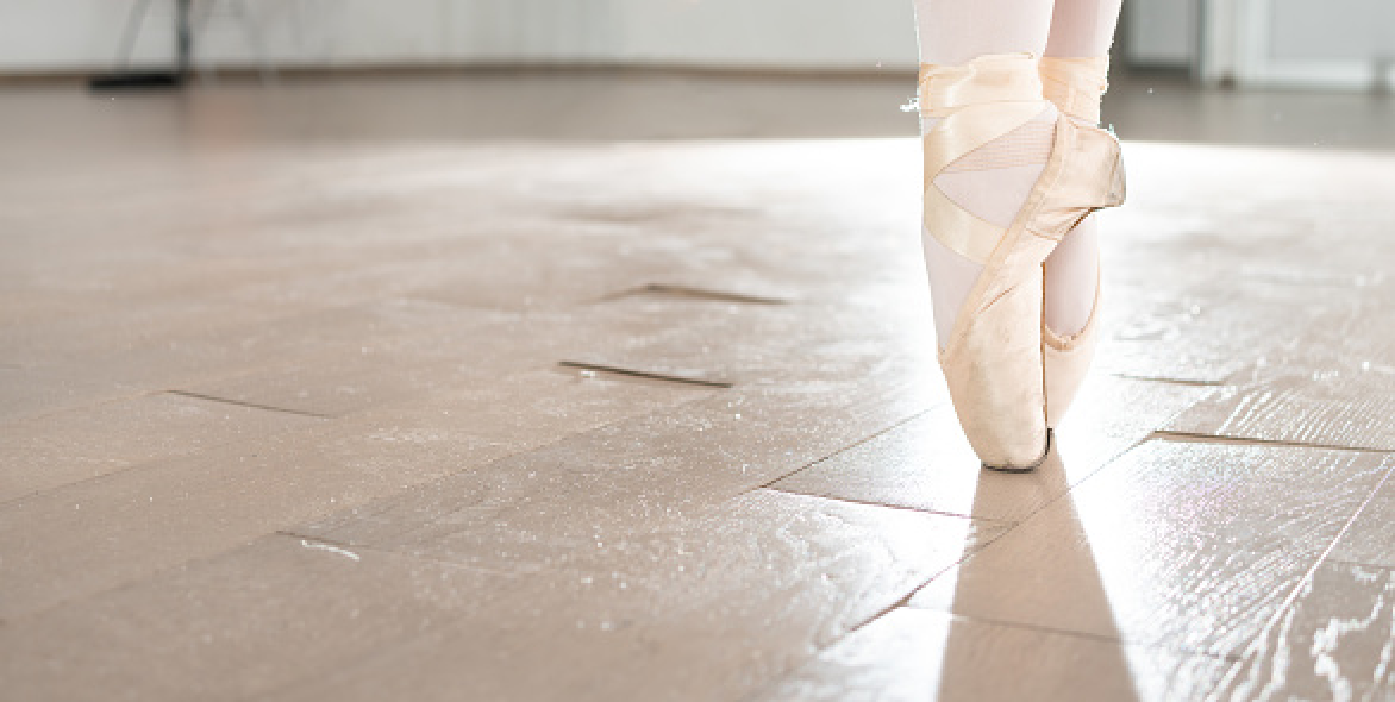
Could you estimate how far the pointe shoe @ (1005, 255) is from the camera?
A) 6 ft B) 11 ft
A) 6 ft
